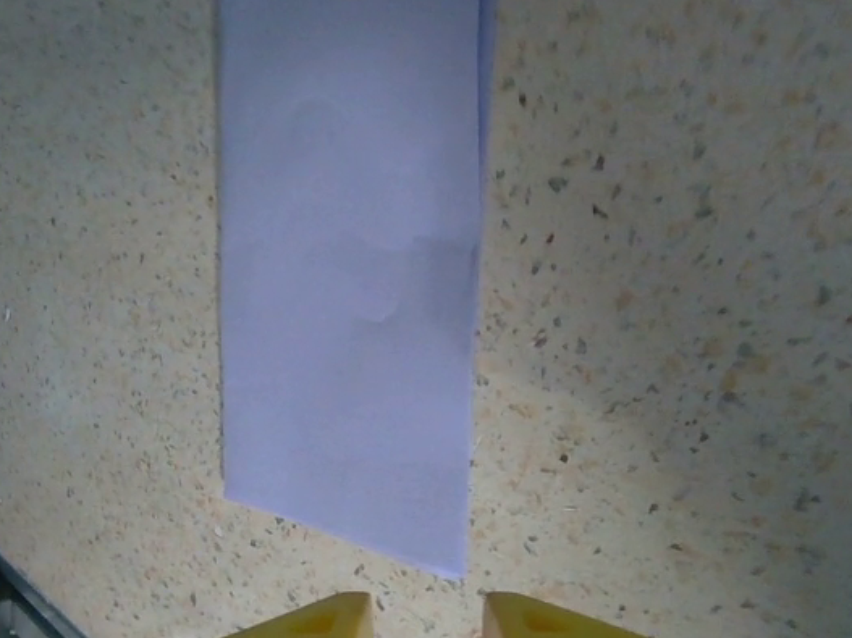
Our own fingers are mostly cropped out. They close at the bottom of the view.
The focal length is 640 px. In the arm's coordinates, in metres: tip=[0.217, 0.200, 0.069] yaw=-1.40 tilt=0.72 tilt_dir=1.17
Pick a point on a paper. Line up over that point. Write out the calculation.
Paper: at (353, 100)
Where the gripper would land: (589, 519)
Error right in the picture ≈ -0.067 m
Error up in the picture ≈ 0.105 m
Picture right, in the arm's axes = (cos(yaw), sin(yaw)) = (cos(-1.40), sin(-1.40)) = (0.170, -0.985)
Picture up, in the arm's axes = (-sin(yaw), cos(yaw)) = (0.985, 0.170)
Move = error right · picture right + error up · picture up = -0.067 · (0.170, -0.985) + 0.105 · (0.985, 0.170) = (0.092, 0.084) m
Target = tip + move = (0.217, 0.200) + (0.092, 0.084) = (0.309, 0.284) m
Length of the move = √(0.092² + 0.084²) = 0.125 m
Already lined up (within 0.02 m)? 0.125 ≥ 0.02, so no
